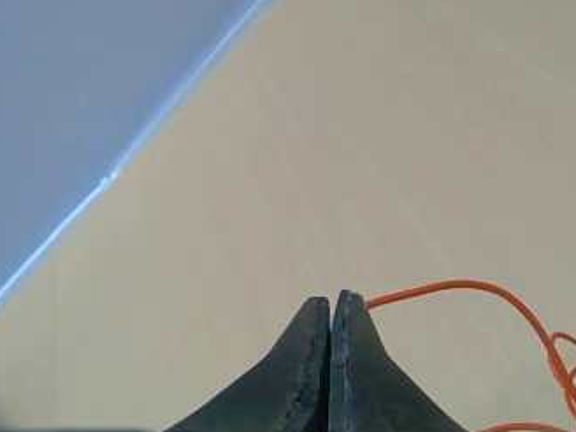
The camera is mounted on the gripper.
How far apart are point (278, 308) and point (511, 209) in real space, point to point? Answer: Approximately 14.9 cm.
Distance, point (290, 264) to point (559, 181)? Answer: Approximately 16.7 cm.
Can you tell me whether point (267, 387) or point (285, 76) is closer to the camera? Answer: Point (267, 387).
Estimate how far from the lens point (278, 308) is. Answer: Approximately 39.6 cm.
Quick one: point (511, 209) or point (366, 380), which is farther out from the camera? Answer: Point (511, 209).
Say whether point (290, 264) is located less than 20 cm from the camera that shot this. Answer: No.
